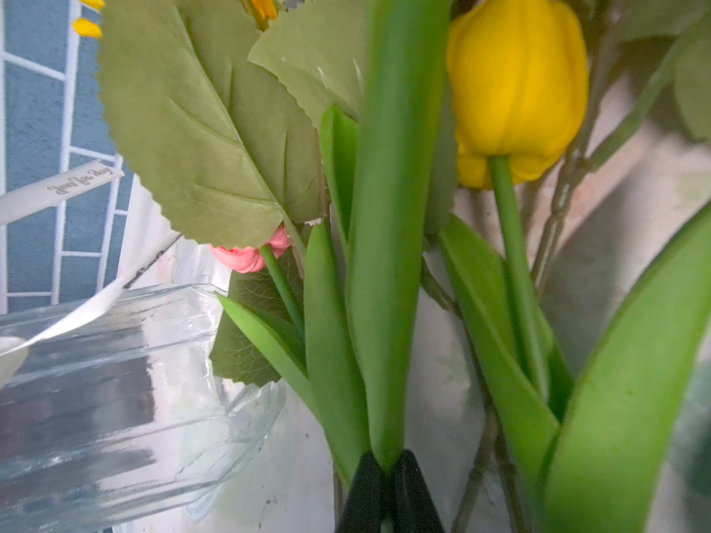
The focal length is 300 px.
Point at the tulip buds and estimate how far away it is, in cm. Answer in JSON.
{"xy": [517, 85], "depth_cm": 6.5}
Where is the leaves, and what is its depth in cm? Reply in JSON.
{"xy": [199, 136], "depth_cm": 10.1}
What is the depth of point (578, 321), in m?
0.079
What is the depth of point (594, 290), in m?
0.077
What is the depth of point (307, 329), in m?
0.104
